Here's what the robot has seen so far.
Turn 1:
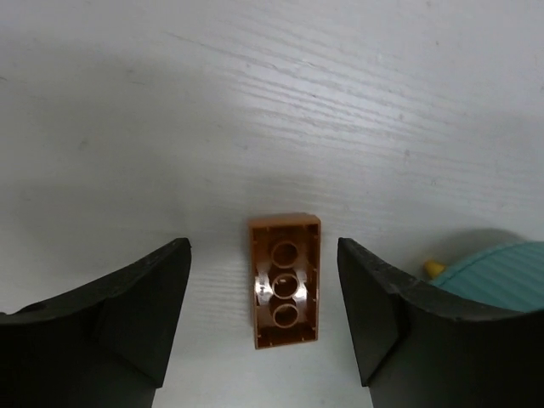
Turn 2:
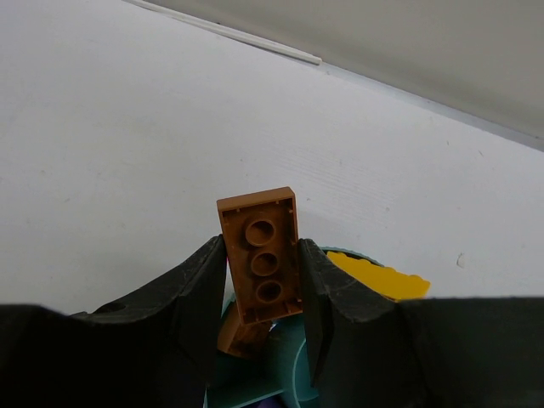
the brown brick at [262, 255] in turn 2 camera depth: 5.7 inches
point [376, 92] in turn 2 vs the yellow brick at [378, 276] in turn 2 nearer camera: the yellow brick at [378, 276] in turn 2
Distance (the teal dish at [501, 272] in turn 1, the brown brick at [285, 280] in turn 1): 3.7 inches
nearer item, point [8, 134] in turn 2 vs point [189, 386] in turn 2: point [189, 386] in turn 2
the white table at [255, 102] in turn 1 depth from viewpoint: 5.5 inches
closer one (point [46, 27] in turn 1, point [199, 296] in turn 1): point [46, 27] in turn 1
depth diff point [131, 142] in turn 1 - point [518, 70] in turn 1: -0.9 inches
